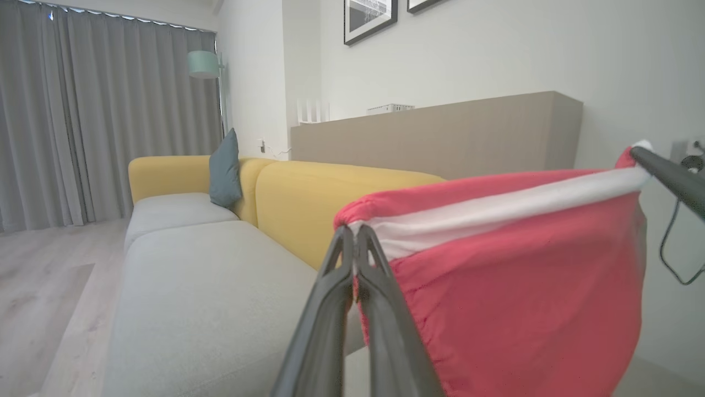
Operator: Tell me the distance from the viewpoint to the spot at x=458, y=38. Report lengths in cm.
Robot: Around 104.7 cm.
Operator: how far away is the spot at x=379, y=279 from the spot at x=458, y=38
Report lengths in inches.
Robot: Around 49.8 in.
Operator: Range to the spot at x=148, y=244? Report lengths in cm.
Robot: Around 108.1 cm.
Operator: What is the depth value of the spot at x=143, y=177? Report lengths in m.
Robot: Around 2.211 m.
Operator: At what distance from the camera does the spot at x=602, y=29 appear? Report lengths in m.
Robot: Around 0.703 m.
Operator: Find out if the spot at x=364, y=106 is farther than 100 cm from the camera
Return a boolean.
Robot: True
